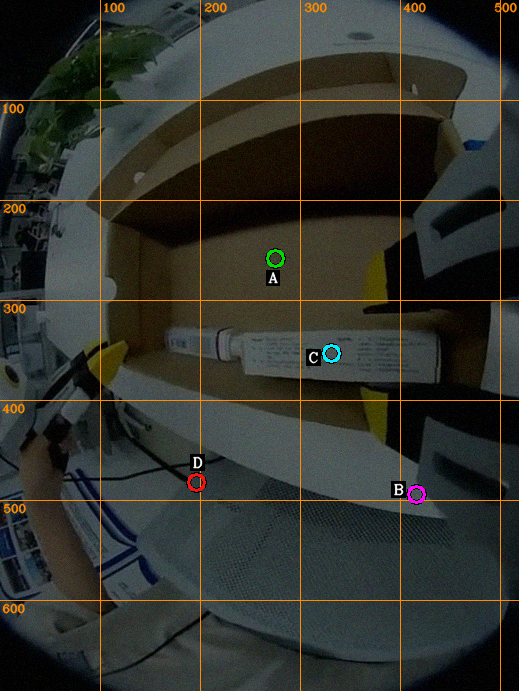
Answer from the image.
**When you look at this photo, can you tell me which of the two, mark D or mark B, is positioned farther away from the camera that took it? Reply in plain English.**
As for mark D and mark B, the farther away is mark D.

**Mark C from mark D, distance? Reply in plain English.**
The distance from mark C to mark D is 9.7in.

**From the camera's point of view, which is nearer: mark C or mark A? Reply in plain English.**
For mark C versus mark A, closer to the camera is mark C.

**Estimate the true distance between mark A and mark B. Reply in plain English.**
Measured in 3D, the distance from mark A to mark B is 10.1in.

